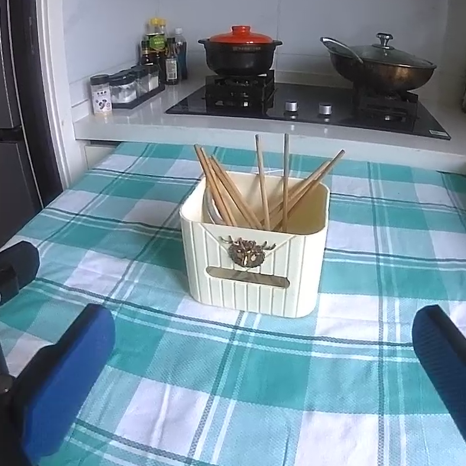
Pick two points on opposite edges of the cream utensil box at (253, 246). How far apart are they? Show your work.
Physical size ≈ 15.4 cm
Edge pixels: (183, 242), (323, 250)
Apparent size = √((323 - 183)² + (250 - 242)²) = 140 px
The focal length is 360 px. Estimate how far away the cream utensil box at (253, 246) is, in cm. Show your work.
Distance from the camera = focal length × physical size / apparent size = 360 × 15.4 / 140 = 39.6 cm
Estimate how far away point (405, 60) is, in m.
0.882
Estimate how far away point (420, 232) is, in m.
0.579
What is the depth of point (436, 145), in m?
0.791
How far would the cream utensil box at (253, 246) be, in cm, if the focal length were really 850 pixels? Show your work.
Distance from the camera = focal length × physical size / apparent size = 850 × 15.4 / 140 = 93.5 cm
